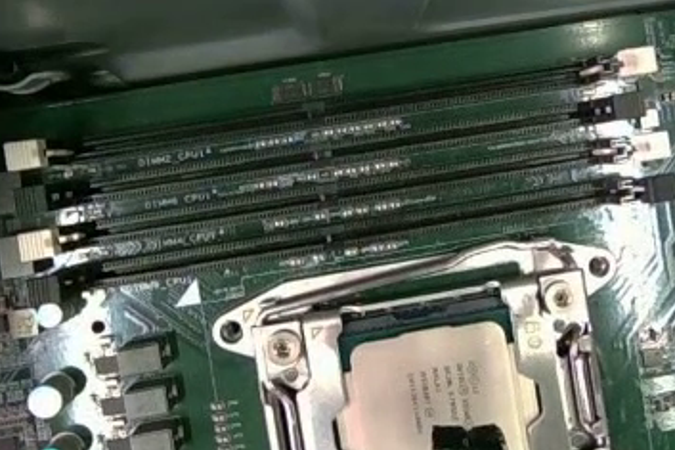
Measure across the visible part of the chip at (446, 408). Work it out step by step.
Physical size ≈ 4.8 cm
Opposite edges: (341, 421), (534, 399)
Size in pixels = √((534 - 341)² + (421 - 399)²) = 194 px
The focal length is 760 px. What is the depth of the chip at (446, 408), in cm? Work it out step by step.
Depth = focal length · physical size / size in pixels = 760 · 4.8 / 194 = 18.8 cm
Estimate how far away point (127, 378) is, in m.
0.182
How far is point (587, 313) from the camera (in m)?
0.190
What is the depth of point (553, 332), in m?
0.188
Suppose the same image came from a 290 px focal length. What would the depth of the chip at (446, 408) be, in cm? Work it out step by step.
Depth = focal length · physical size / size in pixels = 290 · 4.8 / 194 = 7.2 cm
